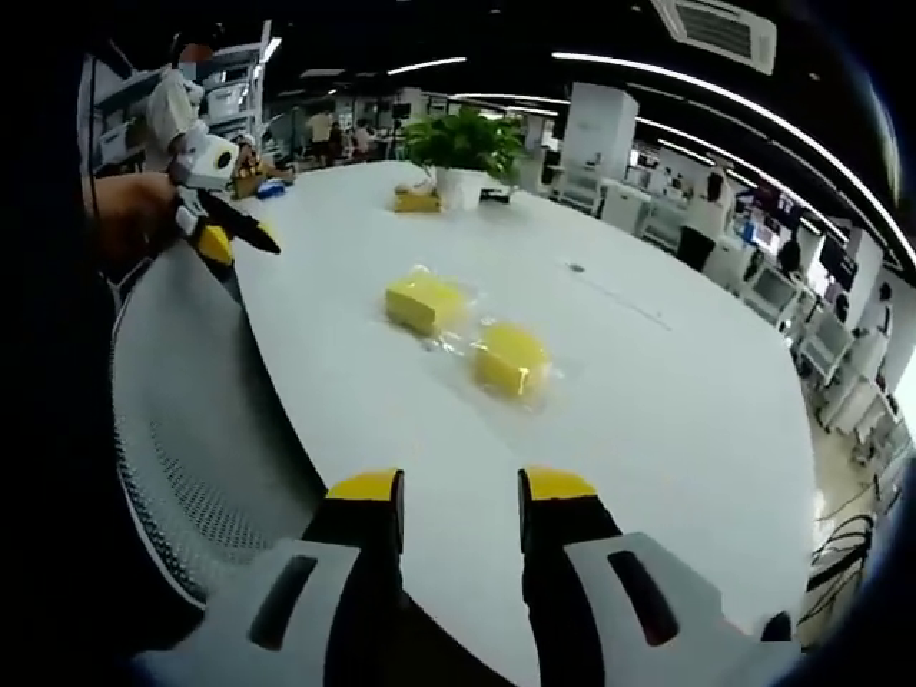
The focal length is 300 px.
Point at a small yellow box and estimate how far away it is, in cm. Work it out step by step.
Location: (510, 361)
Edges: (479, 349), (545, 373)
Span in the image = √((545 - 479)² + (373 - 349)²) = 70 px
Real span ≈ 7.5 cm
Distance = focal length · real span / span in the image = 300 · 7.5 / 70 = 32.1 cm
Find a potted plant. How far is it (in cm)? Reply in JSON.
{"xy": [468, 146], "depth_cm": 69.5}
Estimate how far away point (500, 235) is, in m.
0.710
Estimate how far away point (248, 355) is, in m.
0.321
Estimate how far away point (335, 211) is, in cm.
77.9
